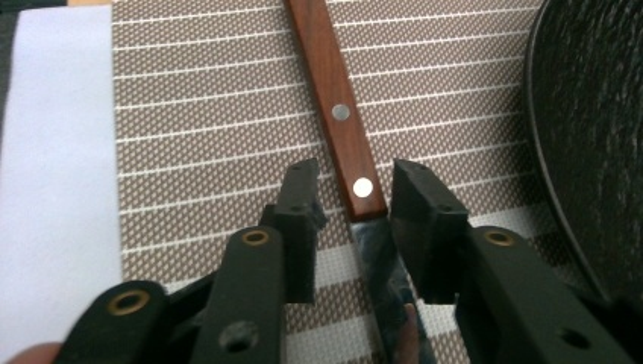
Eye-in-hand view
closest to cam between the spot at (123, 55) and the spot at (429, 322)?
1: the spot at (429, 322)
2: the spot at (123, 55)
1
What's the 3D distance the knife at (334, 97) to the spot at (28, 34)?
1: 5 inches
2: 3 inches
1
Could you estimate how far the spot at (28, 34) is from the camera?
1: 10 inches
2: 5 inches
2
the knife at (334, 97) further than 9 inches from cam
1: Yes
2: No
2
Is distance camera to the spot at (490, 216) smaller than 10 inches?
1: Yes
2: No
1
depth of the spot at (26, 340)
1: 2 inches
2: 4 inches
2
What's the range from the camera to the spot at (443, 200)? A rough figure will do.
3 inches
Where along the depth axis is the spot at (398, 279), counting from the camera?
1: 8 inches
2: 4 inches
2
